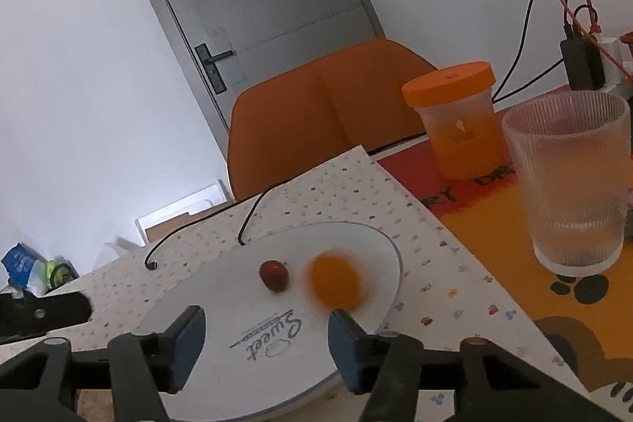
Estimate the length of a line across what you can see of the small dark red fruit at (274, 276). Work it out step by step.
Real span: about 2.8 cm
Edge pixels: (266, 261), (283, 291)
Apparent span = sqrt((283 - 266)^2 + (291 - 261)^2) = 34 px
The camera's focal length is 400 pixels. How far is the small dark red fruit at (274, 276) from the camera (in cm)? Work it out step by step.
Depth = focal length * real span / apparent span = 400 * 2.8 / 34 = 32.9 cm
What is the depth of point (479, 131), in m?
0.36
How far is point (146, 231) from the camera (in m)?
1.89
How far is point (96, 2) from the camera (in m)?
1.54
